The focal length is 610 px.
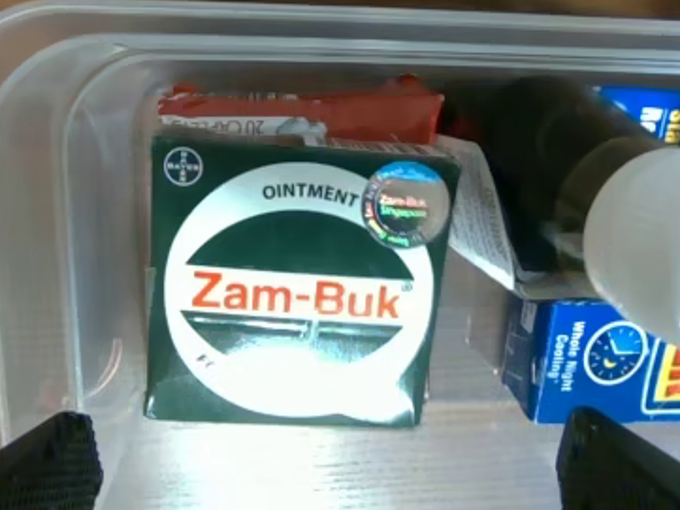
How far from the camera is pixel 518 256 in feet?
0.415

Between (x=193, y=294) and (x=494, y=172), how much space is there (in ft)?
0.228

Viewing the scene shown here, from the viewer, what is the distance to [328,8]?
172mm

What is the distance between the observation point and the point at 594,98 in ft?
0.416

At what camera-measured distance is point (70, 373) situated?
19.5 cm

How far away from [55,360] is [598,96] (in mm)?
172

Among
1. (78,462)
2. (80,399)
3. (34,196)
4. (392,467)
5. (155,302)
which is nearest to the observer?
(78,462)

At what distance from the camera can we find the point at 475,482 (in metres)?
0.231

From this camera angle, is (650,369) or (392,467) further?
(392,467)

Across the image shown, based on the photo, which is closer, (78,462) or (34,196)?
(78,462)

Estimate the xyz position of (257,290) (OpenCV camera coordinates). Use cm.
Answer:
(-1.7, 0.7, 12.7)

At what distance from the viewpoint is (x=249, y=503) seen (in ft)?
0.718

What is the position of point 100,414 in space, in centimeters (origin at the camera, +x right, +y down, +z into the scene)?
(-7.9, 5.3, 20.0)

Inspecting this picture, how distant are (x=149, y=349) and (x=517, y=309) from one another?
119 mm

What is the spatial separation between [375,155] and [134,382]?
12.2 centimetres

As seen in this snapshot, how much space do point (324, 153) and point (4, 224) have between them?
0.370ft

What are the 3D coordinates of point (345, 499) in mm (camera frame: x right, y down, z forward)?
(2, 88, 224)

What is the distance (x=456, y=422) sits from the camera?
0.222 m

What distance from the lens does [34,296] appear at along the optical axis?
0.186 m

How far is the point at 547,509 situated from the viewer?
9.42 inches

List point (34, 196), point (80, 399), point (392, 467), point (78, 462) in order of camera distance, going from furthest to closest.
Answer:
point (392, 467)
point (80, 399)
point (34, 196)
point (78, 462)

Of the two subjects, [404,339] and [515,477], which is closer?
[404,339]

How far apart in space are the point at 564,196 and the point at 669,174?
2.5 cm
